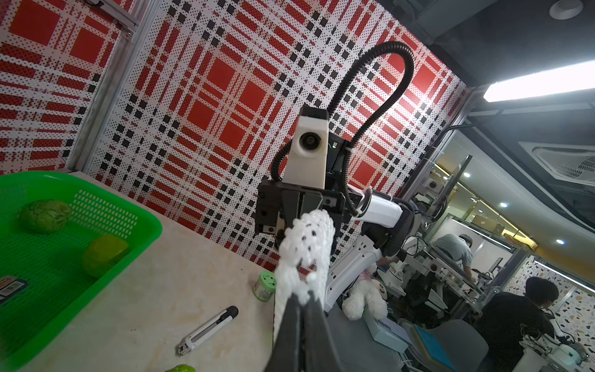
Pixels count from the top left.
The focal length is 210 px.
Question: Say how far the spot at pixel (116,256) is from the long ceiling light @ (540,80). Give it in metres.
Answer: About 1.062 metres, straight-line.

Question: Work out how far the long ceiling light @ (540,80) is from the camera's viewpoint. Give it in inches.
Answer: Maybe 21.2 inches.

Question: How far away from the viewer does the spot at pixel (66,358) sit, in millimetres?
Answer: It's about 306 millimetres away.

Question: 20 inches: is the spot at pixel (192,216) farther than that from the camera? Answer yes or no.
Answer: yes

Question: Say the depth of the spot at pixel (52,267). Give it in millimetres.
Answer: It's about 384 millimetres away.

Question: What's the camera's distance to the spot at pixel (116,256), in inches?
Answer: It's 16.2 inches away.

